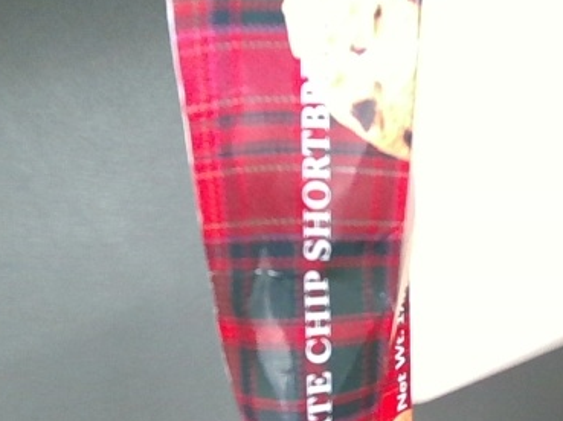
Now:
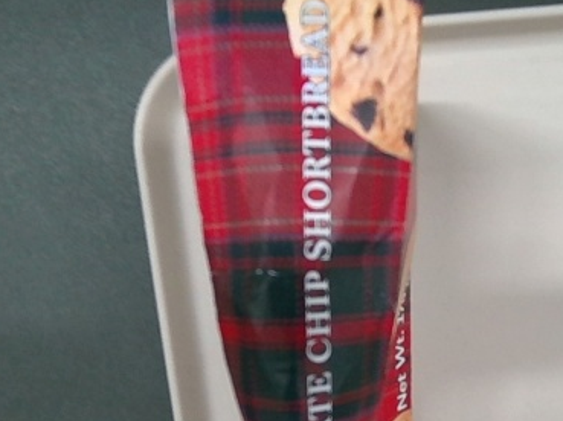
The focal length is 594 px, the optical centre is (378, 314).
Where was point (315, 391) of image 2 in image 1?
moved
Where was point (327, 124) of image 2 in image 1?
moved
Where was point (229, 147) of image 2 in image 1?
moved
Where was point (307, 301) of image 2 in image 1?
moved
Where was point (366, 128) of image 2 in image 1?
moved
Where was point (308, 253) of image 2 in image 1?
moved
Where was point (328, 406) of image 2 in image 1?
moved
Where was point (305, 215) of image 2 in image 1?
moved
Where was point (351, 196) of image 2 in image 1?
moved
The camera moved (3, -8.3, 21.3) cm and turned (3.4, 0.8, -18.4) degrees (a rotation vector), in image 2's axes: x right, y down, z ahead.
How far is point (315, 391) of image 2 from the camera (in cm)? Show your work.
In image 1: it moved, so can't triangulate
Estimated depth ≈ 10.5 cm
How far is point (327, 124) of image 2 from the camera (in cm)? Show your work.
In image 1: it moved, so can't triangulate
Estimated depth ≈ 9.9 cm
